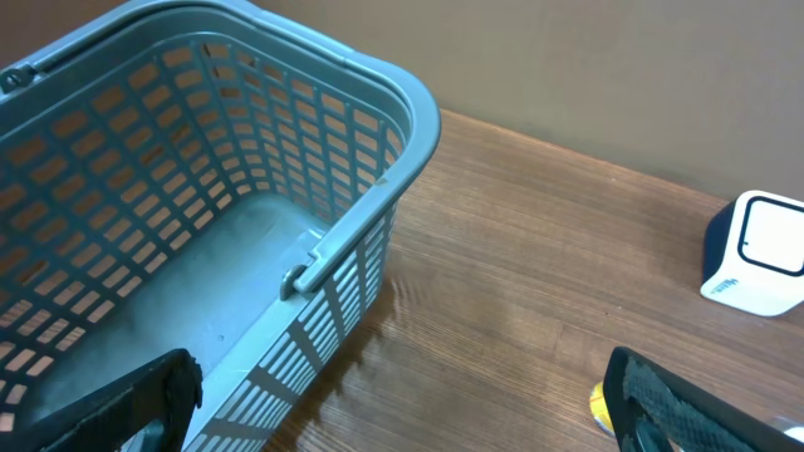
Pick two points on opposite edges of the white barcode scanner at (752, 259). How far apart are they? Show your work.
Real span ~ 14.4 cm
Endpoints: (752, 191), (752, 312)
Span in pixels = 312 - 191 = 121 px
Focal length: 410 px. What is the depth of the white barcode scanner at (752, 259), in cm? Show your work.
Depth = focal length * real span / span in pixels = 410 * 14.4 / 121 = 48.8 cm
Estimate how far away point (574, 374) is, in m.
0.455
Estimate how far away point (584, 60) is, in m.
0.533
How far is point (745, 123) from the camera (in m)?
0.510
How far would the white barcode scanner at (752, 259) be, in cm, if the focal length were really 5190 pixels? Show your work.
Depth = focal length * real span / span in pixels = 5190 * 14.4 / 121 = 617.7 cm
